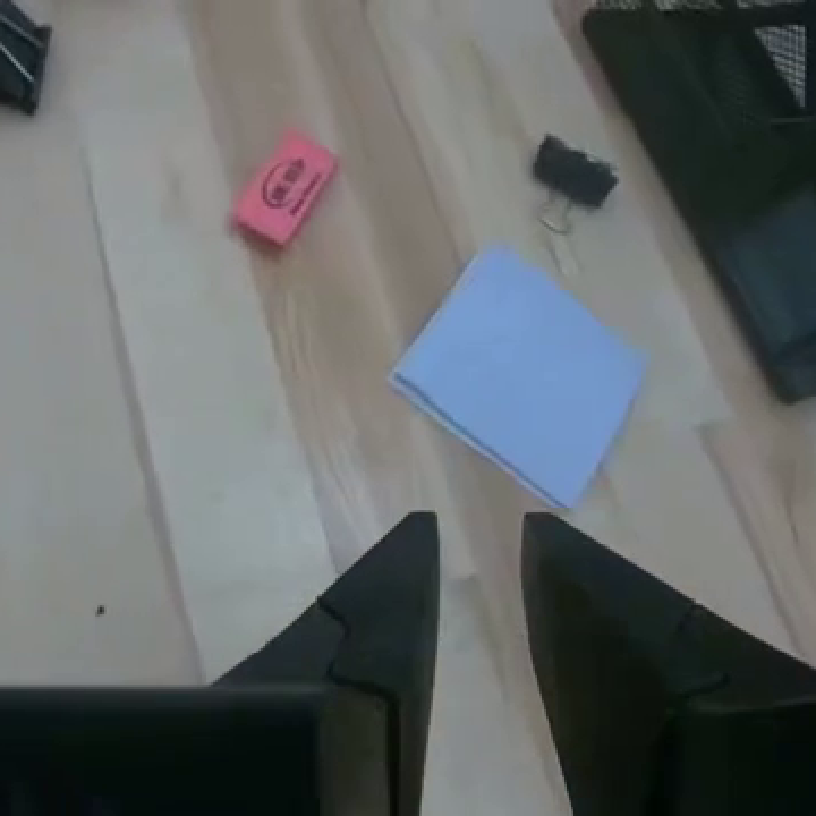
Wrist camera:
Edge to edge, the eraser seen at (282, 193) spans 2 cm.
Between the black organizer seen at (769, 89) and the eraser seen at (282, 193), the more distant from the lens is the black organizer.
